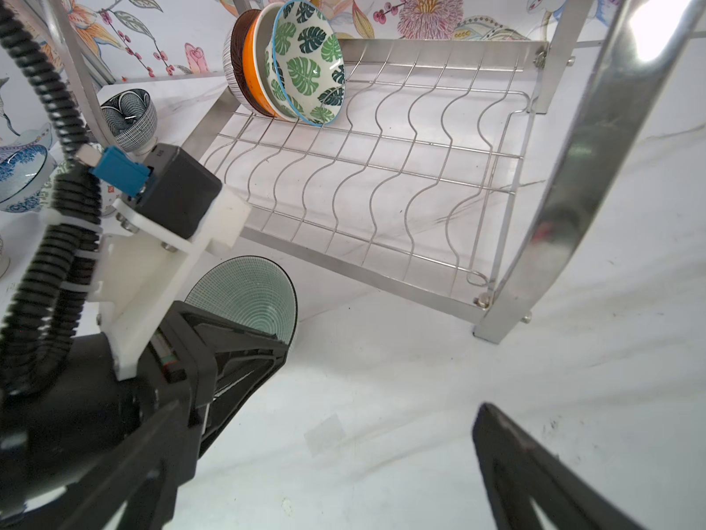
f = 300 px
Query: Say how much deeper the green leaf bowl near (308,64) sits than pixel (144,443).
Options: 82 cm | 50 cm | 136 cm | 30 cm
Result: 30 cm
Query: What's the range from the camera to pixel (375,361)?
Options: 39 cm | 27 cm
Result: 27 cm
Query: I want to know how far pixel (114,244) is from the green leaf bowl near (308,64).
Options: 24 cm | 35 cm
Result: 35 cm
